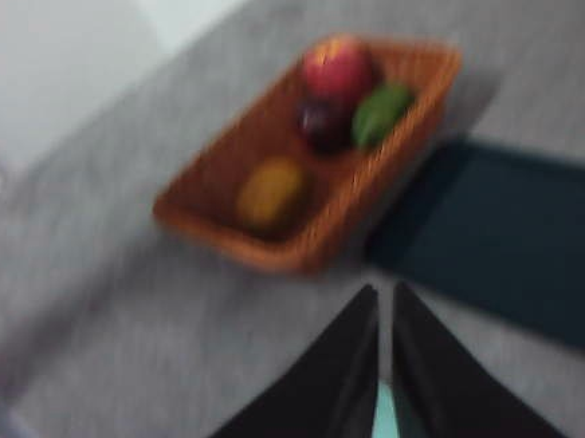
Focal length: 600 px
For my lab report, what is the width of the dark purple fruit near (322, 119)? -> Approx. 1.9 inches.
